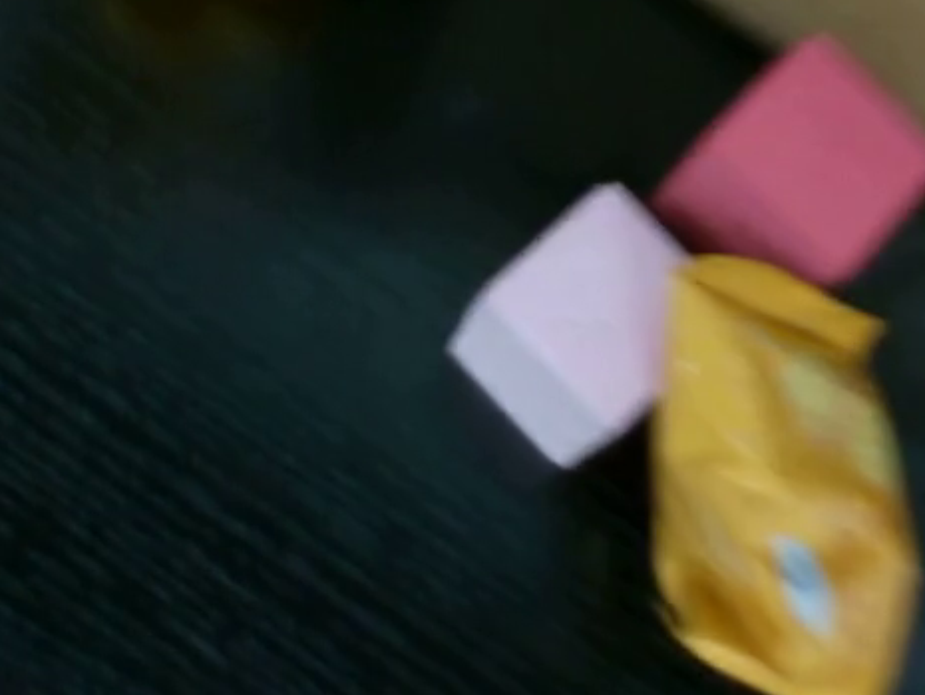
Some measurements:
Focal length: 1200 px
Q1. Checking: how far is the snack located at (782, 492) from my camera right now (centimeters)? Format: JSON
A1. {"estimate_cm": 22}

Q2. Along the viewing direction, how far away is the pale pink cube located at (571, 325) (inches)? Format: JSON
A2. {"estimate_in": 9}

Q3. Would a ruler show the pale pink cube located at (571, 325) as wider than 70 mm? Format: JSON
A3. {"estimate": false}

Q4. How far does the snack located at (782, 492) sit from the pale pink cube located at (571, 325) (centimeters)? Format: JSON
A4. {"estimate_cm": 5}

